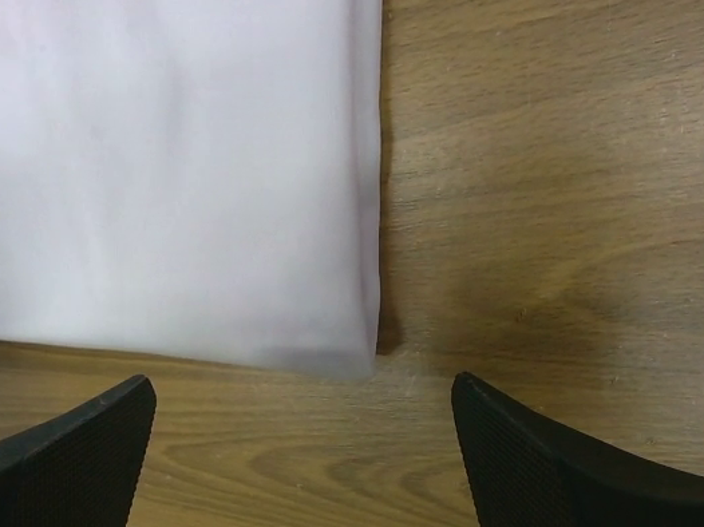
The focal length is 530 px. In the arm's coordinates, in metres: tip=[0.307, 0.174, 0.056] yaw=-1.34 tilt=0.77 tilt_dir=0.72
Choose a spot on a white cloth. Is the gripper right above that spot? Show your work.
White cloth: pixel (146, 169)
Where the gripper would land: (340, 359)
Gap right in the image ≈ -0.075 m
Gap up in the image ≈ 0.065 m
Image right, in the arm's axes = (cos(yaw), sin(yaw)) = (cos(-1.34), sin(-1.34)) = (0.229, -0.973)
Image up, in the arm's axes = (-sin(yaw), cos(yaw)) = (0.973, 0.229)
Move = gap right * image right + gap up * image up = -0.075 * (0.229, -0.973) + 0.065 * (0.973, 0.229) = (0.046, 0.088) m
Target = tip + move = (0.307, 0.174) + (0.046, 0.088) = (0.353, 0.262) m
Length of the move = sqrt(0.046^2 + 0.088^2) = 0.099 m
Lined up (within 0.02 m)? 0.099 >= 0.02, so no
